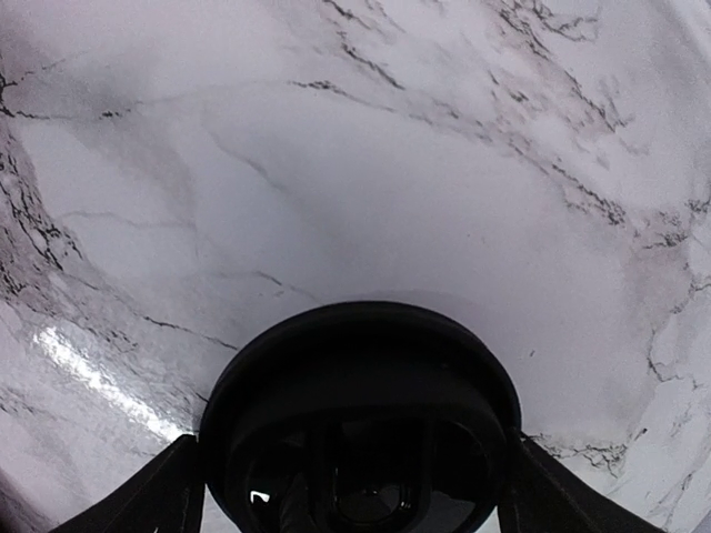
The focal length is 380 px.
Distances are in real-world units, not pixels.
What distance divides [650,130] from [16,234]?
19.2cm

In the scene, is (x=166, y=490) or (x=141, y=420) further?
(x=141, y=420)

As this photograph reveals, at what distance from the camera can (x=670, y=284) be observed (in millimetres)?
99

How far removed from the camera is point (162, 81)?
0.078m

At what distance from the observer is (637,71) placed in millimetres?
85

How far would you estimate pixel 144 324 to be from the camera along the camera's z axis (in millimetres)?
88

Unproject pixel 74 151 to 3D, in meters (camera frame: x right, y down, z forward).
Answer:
(-0.070, -0.029, 0.078)

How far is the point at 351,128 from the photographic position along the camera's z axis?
0.084 m

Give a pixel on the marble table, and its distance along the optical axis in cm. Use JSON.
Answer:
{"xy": [333, 167], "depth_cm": 8.5}

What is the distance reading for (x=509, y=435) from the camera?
88mm

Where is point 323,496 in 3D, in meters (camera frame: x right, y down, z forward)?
(-0.006, 0.058, 0.083)

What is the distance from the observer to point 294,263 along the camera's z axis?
88mm

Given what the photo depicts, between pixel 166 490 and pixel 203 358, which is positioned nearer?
pixel 166 490

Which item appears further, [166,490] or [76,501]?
[76,501]

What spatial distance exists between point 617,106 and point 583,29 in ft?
0.081

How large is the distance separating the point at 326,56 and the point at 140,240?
0.205 feet

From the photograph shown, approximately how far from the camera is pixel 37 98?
0.074 metres

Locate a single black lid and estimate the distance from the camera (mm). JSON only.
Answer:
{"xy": [358, 376], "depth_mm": 82}

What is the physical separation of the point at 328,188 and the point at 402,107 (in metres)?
0.026
